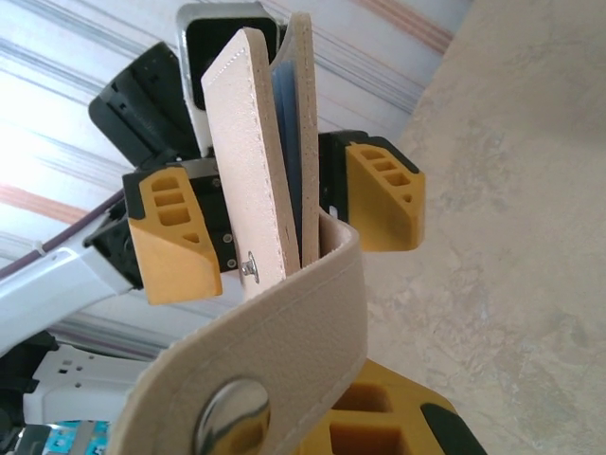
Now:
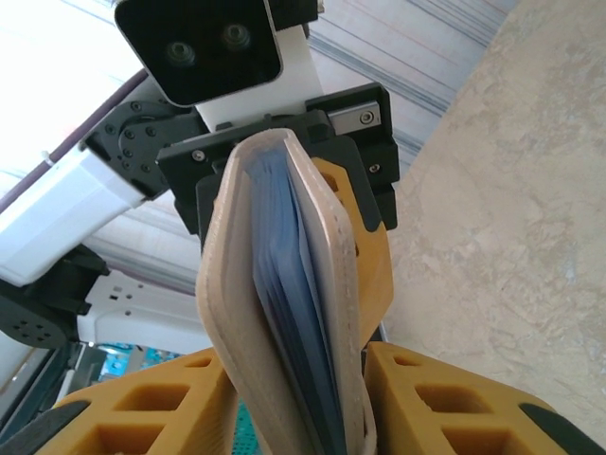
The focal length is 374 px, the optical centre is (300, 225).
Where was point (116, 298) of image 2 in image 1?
[66, 371]
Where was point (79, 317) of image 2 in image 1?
[25, 395]
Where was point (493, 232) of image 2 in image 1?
[424, 280]
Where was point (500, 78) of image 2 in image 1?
[422, 143]
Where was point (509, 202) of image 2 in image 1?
[435, 252]
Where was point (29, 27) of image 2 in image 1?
out of view
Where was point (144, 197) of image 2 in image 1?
moved
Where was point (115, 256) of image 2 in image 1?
[64, 320]
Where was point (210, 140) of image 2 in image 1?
moved
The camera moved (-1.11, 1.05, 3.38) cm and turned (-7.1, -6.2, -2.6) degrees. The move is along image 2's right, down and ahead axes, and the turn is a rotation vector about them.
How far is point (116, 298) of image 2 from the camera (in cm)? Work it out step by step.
Same point in image 1: (66, 371)
Lens distortion: small
Without the rotation = (66, 371) rotated by (7.1, 6.2, 2.6) degrees = (121, 304)
Shift in y = 304 − 298 = 6 px, too small to triangulate
Depth by eye ≈ 37.4 cm
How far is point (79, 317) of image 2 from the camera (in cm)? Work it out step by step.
Same point in image 1: (25, 395)
Lens distortion: small
Without the rotation = (25, 395) rotated by (7.1, 6.2, 2.6) degrees = (87, 322)
Shift in x = 87 − 79 = 8 px, too small to triangulate
Depth by eye ≈ 35.1 cm
